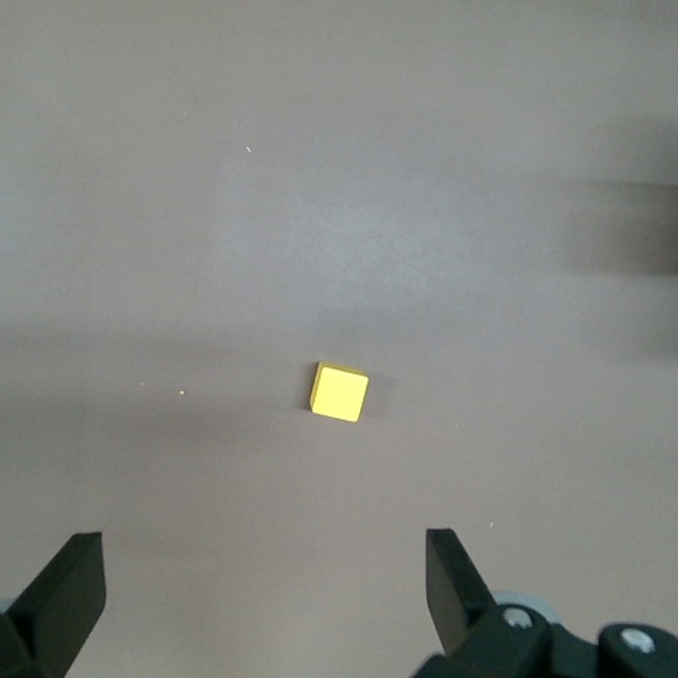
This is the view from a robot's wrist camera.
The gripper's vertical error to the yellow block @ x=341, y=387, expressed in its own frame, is 4 centimeters down.
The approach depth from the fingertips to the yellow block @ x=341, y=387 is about 41 centimeters.
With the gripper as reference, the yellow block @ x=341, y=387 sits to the right.
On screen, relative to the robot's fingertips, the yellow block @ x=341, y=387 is higher.
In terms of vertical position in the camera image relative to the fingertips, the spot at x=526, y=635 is further down.
